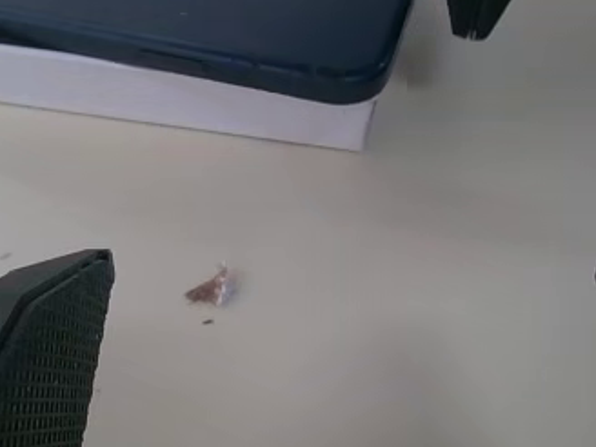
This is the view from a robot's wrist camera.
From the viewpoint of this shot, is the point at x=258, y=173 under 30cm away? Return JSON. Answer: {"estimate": true}
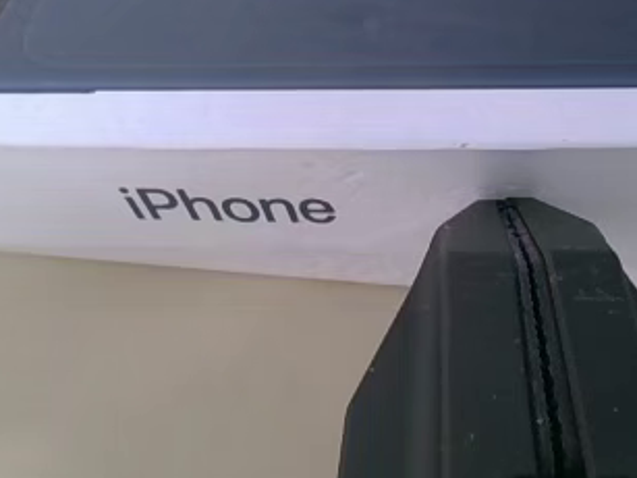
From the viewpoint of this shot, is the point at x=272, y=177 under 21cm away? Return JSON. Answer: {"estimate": true}
